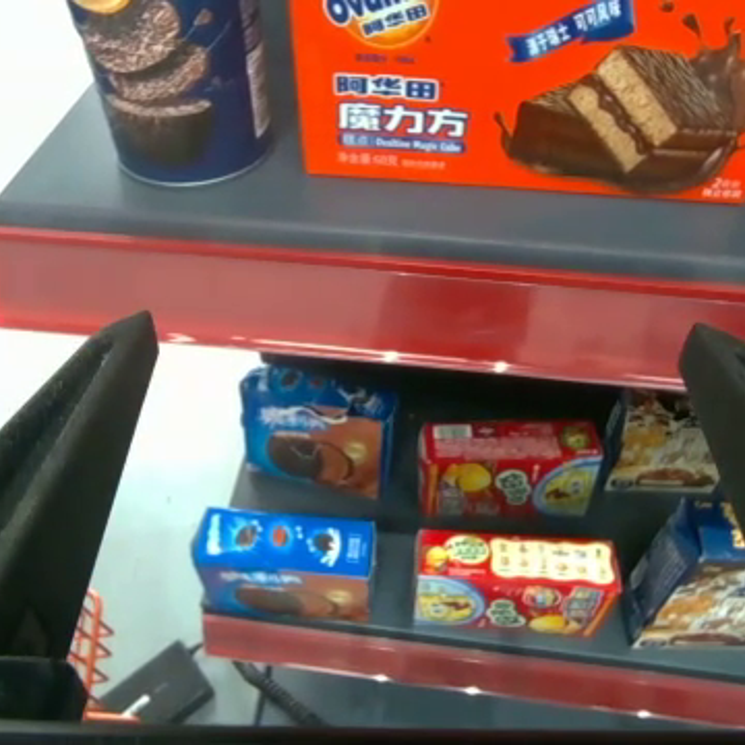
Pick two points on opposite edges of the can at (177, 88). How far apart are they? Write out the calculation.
Physical span ≈ 6.1 cm
Edges: (101, 95), (266, 81)
Span in the image = √((266 - 101)² + (95 - 81)²) = 166 px
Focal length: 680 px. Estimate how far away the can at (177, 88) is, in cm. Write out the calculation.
Depth = focal length · physical span / span in the image = 680 · 6.1 / 166 = 25.0 cm
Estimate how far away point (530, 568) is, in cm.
50.2
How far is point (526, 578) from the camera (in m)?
0.496
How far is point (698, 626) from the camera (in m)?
0.506
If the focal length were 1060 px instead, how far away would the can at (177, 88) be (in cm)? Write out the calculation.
Depth = focal length · physical span / span in the image = 1060 · 6.1 / 166 = 39.0 cm
